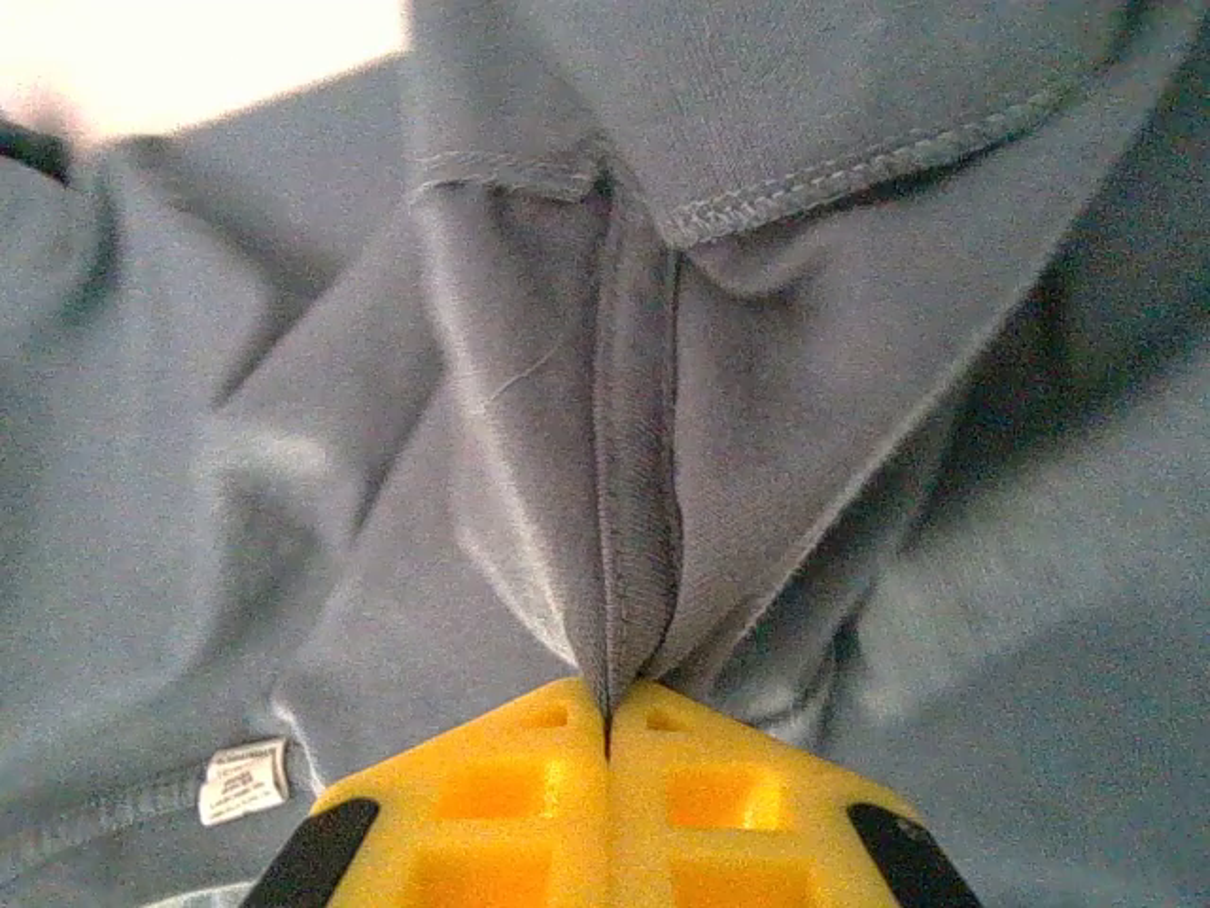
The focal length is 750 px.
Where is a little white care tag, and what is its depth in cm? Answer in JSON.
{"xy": [246, 784], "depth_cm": 19.1}
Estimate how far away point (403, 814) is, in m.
0.062
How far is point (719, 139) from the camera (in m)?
0.120
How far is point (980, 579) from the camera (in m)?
0.120
